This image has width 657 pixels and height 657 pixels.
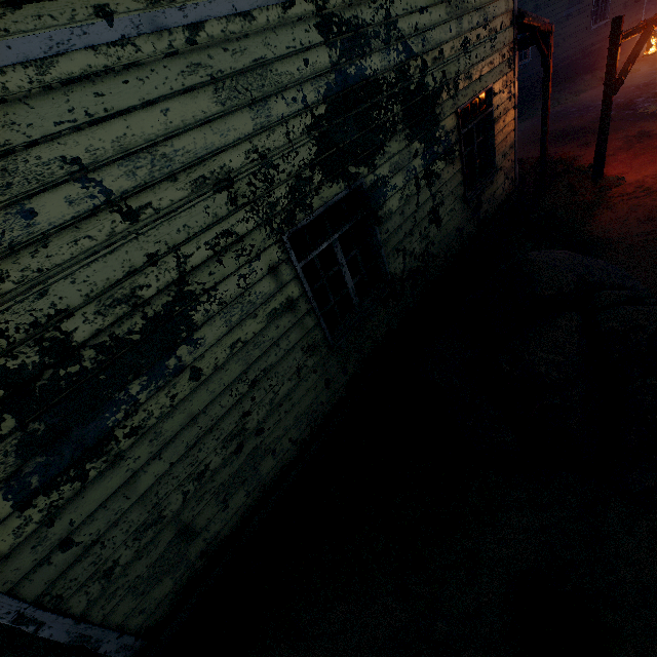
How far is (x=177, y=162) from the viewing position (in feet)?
7.97

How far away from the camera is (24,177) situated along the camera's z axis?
1.88m

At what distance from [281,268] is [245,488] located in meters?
2.37

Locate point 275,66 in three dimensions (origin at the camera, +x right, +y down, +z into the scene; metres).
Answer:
(-0.46, -2.28, 2.85)

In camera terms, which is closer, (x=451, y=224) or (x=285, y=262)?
(x=285, y=262)

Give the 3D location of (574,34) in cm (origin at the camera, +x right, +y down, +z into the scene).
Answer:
(1259, -1507, 1683)

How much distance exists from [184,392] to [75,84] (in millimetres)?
2196

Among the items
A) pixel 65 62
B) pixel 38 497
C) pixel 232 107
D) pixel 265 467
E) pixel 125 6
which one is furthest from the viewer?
pixel 265 467

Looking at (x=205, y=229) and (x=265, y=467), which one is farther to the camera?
(x=265, y=467)

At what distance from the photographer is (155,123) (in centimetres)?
229

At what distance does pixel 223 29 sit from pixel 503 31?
584cm

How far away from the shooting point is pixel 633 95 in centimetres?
1270

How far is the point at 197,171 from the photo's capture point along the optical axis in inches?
101

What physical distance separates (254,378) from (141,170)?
6.50 ft

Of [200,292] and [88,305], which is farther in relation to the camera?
[200,292]

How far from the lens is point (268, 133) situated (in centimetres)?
293

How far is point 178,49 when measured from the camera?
2.29 m

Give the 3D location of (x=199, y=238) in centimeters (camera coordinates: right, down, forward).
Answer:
(-105, -73, 267)

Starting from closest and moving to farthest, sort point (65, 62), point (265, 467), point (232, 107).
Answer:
point (65, 62) → point (232, 107) → point (265, 467)

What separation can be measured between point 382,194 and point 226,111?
7.24ft

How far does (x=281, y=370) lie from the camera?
3566mm

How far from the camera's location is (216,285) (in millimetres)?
2850

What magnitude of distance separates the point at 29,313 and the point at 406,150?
14.4 feet
